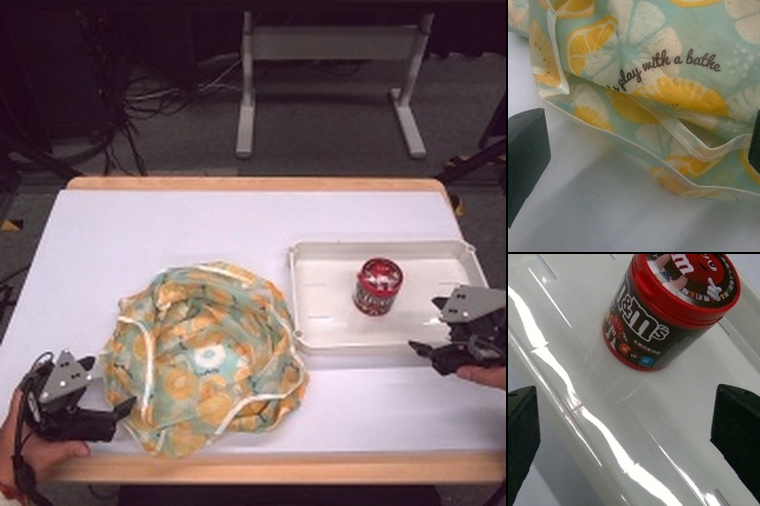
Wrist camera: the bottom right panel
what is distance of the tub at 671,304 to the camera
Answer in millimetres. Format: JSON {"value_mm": 144}
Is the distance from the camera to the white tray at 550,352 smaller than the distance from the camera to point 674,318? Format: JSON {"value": false}
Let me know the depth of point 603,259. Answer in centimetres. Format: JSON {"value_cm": 23.2}
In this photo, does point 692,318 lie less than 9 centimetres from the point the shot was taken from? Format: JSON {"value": false}
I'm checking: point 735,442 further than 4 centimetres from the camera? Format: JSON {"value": true}
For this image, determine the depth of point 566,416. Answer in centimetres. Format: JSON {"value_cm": 12.9}
